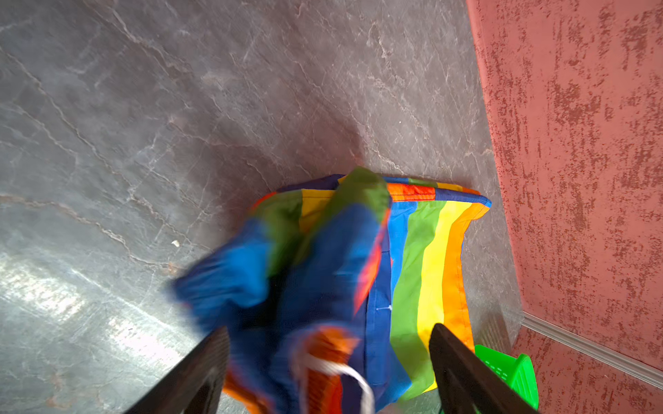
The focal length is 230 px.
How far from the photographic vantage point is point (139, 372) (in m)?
0.183

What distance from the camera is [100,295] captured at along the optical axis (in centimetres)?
16.2

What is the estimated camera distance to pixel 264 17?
197 mm

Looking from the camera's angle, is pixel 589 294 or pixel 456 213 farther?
pixel 589 294

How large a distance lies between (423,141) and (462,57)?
15.1 cm

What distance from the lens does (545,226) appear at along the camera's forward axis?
0.547 metres

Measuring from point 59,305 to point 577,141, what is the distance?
67.0 cm

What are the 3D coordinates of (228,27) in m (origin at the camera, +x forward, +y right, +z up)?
(0.182, -0.079, 0.131)

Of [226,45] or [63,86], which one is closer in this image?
[63,86]

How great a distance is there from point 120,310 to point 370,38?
33.1 centimetres

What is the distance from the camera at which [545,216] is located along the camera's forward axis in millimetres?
531

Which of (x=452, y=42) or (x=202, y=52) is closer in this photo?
(x=202, y=52)

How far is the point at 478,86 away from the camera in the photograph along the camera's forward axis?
16.14 inches

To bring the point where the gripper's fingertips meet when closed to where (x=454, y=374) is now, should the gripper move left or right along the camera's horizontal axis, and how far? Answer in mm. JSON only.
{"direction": "right", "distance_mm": 42}

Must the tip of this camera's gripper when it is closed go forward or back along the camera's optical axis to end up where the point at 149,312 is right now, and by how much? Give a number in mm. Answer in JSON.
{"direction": "forward", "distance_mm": 86}

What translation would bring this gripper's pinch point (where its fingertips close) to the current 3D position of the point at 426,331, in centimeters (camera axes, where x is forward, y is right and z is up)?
(27.9, 15.8, -13.8)

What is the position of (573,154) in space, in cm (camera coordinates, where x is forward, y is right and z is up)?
(41.5, 43.6, 8.5)

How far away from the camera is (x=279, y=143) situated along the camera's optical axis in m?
0.220

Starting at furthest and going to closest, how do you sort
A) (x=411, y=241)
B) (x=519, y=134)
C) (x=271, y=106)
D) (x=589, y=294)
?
(x=589, y=294)
(x=519, y=134)
(x=411, y=241)
(x=271, y=106)

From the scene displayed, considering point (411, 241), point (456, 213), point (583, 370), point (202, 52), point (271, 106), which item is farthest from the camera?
point (583, 370)

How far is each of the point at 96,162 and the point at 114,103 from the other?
0.038 meters

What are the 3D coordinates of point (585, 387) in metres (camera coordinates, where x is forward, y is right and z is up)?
(0.674, 0.742, -0.493)

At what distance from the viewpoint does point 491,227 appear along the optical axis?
530mm

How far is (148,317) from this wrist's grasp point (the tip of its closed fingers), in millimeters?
167

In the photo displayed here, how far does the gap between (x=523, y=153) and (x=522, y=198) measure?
12.2 centimetres

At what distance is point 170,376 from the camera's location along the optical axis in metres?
0.069

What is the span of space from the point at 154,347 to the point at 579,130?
24.87 inches
